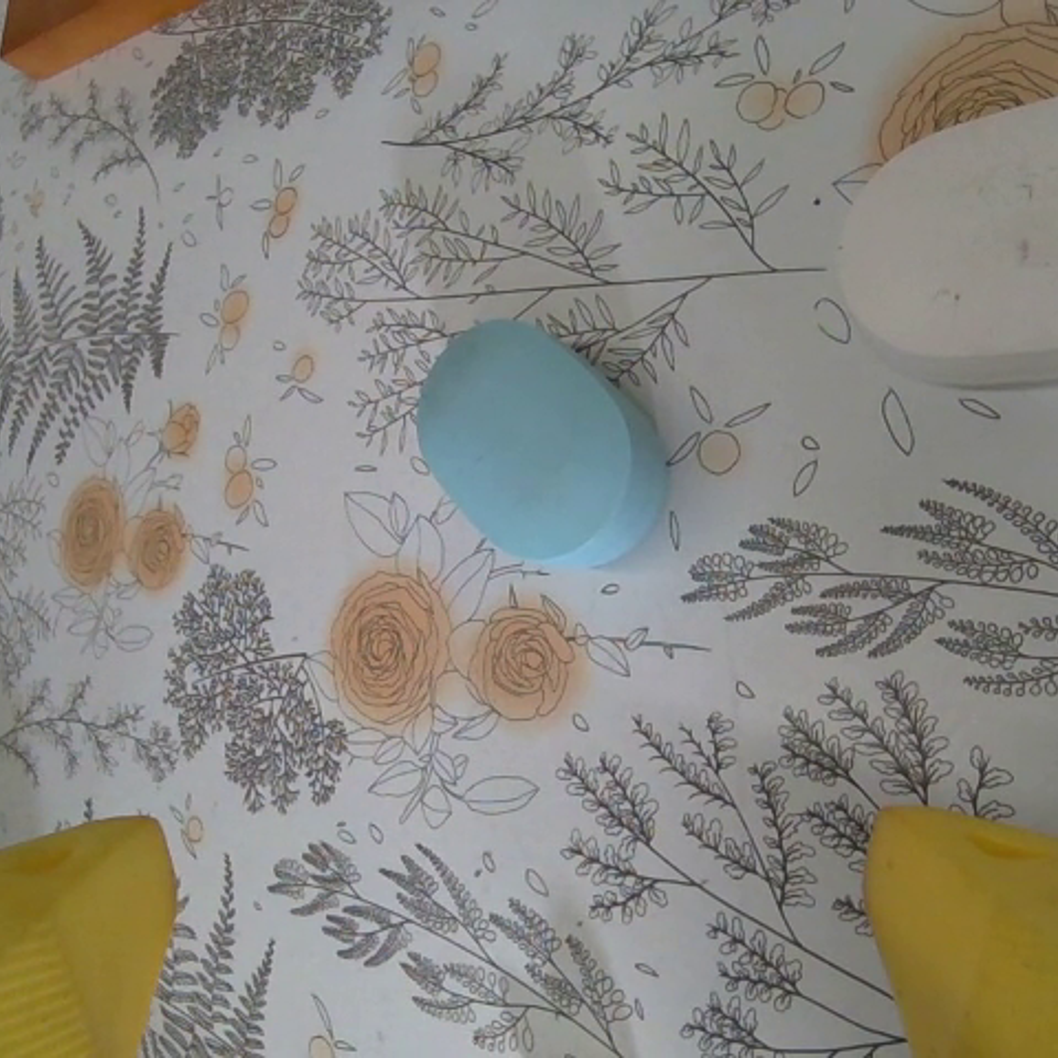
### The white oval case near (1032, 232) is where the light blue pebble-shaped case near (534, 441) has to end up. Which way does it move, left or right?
right

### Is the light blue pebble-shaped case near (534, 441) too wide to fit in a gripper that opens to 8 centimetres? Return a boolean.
False

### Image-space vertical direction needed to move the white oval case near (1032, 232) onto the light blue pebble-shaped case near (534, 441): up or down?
down

